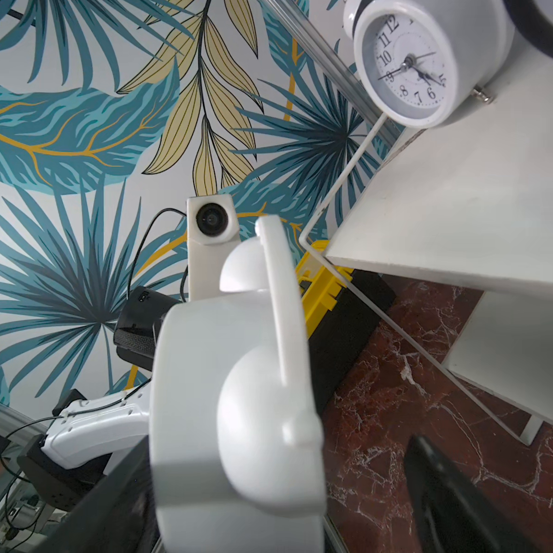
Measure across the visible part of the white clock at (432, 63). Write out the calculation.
True size ≈ 8.9 cm
Endpoints: (356, 63), (501, 63)
Size in pixels = 501 − 356 = 145 px
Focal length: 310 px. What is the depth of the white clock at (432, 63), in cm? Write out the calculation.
Depth = focal length × true size / size in pixels = 310 × 8.9 / 145 = 19.0 cm
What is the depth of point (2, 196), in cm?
58.7
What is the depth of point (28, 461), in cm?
36.2
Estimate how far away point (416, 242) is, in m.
0.167
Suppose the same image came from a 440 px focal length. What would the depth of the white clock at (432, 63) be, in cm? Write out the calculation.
Depth = focal length × true size / size in pixels = 440 × 8.9 / 145 = 27.0 cm
